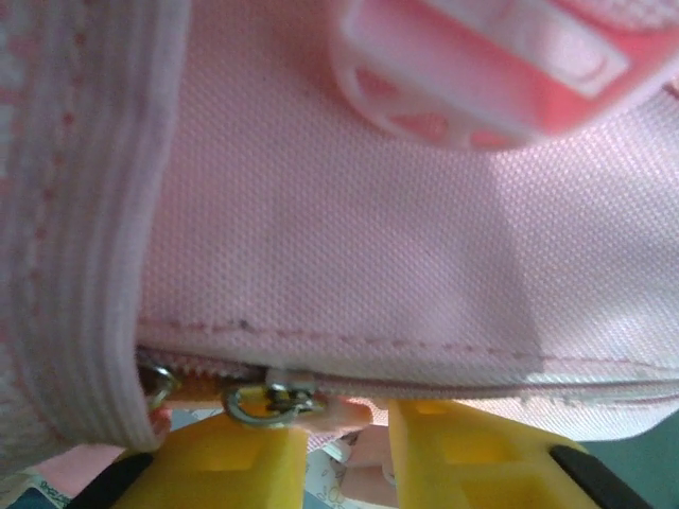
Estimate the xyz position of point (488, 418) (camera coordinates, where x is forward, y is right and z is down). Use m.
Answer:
(0.074, 0.026, 0.029)

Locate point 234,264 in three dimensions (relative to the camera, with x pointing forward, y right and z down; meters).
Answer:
(0.063, -0.017, 0.001)

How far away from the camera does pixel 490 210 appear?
74mm

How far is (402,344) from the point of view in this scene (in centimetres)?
6.8

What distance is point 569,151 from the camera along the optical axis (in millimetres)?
74

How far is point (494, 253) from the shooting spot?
0.075 metres

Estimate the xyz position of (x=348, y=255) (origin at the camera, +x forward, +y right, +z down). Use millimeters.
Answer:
(68, 1, 0)

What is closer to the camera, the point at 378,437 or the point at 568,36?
the point at 568,36

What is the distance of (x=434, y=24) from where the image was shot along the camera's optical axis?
60mm

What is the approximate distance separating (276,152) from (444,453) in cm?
5.4

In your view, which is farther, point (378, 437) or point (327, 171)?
point (378, 437)

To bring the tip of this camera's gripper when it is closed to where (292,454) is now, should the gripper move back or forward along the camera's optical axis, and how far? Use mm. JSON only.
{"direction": "back", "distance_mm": 22}

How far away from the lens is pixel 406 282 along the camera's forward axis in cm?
7.0

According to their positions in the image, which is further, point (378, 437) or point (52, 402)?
point (378, 437)

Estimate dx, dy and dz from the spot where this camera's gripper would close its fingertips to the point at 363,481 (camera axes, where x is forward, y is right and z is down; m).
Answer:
(0.159, 0.011, 0.105)

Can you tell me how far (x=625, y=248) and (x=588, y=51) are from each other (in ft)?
0.126

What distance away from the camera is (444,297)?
0.072m

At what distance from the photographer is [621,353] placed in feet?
0.279

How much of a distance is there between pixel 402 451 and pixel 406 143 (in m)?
0.056

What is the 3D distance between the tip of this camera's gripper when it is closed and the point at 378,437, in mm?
197

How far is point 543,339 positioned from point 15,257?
0.088 meters

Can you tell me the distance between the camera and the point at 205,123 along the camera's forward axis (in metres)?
0.062

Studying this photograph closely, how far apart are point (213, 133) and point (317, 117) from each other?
16mm

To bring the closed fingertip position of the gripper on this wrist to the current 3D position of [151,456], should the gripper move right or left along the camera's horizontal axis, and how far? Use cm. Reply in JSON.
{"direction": "left", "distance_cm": 3.1}

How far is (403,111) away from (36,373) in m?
0.067
